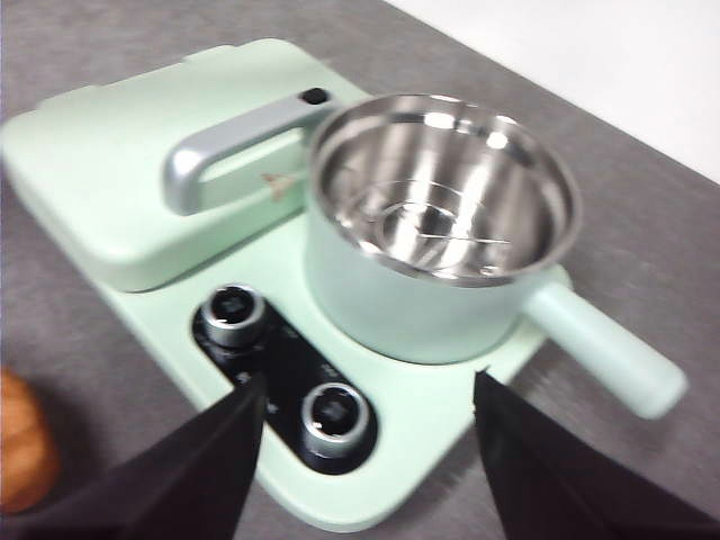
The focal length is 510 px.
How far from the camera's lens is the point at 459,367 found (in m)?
0.311

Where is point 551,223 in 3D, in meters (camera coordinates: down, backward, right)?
(-0.026, -0.297, 0.107)

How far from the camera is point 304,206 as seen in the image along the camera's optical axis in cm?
37.7

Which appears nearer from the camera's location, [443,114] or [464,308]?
[464,308]

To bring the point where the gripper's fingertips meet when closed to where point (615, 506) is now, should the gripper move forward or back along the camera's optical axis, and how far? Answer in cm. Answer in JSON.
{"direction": "back", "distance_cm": 5.4}

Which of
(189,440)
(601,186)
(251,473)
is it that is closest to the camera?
(189,440)

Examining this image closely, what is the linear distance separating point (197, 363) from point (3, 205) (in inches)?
9.96

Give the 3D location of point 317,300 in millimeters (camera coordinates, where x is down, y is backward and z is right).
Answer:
(21, -323, -33)

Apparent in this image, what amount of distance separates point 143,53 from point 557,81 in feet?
1.652

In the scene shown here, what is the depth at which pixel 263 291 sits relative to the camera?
326 mm

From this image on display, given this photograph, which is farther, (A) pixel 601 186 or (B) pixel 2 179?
(A) pixel 601 186

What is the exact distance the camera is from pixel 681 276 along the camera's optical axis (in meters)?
0.472

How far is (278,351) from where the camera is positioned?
0.976 ft

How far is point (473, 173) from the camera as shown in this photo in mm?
339

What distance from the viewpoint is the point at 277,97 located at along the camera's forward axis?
15.86 inches

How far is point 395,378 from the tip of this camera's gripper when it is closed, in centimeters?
18.2

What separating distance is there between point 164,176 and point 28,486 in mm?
179

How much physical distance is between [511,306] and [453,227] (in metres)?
0.087

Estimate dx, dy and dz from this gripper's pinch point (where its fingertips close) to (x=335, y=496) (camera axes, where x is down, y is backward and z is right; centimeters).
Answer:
(8.4, -13.0, -1.7)

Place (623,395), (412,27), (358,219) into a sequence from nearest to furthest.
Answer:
(623,395) → (358,219) → (412,27)

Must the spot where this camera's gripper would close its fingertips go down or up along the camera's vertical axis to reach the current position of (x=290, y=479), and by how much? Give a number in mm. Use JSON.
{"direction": "down", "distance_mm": 76}

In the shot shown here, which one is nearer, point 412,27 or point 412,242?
point 412,242

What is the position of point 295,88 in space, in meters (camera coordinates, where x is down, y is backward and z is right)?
(-0.147, -0.415, -0.060)

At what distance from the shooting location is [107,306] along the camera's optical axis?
0.365 meters

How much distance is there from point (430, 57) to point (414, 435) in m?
0.541

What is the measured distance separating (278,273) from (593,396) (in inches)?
9.71

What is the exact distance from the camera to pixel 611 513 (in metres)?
0.068
